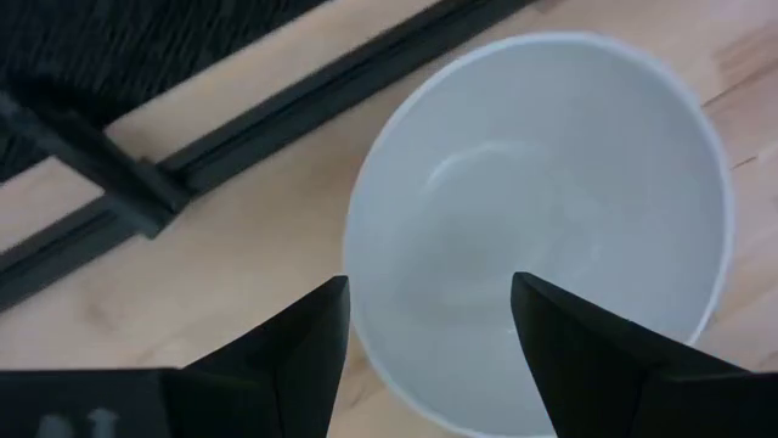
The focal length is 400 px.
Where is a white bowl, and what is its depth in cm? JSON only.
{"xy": [543, 170], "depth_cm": 19.8}
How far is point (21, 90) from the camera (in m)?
0.146
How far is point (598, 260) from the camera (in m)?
0.196
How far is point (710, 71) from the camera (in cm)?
22.4
